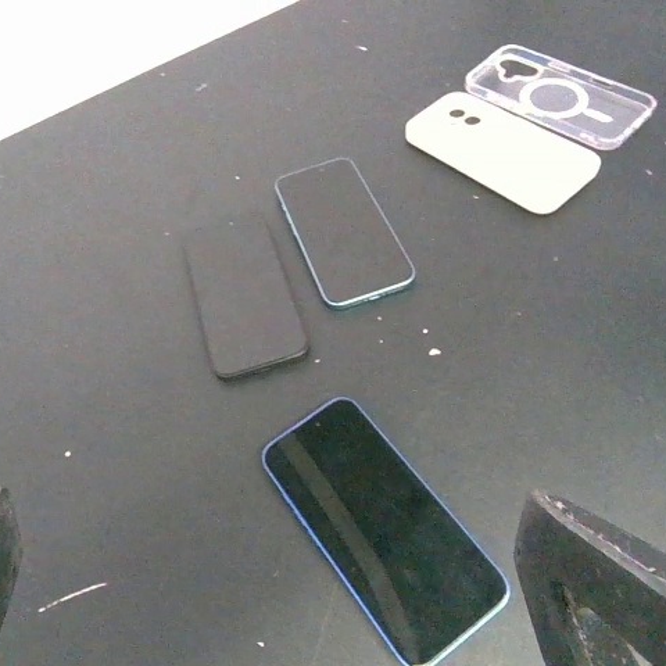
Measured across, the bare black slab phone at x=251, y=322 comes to 3 inches.
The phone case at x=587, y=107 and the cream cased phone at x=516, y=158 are 4 inches apart.
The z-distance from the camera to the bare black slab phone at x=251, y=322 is 16 inches.
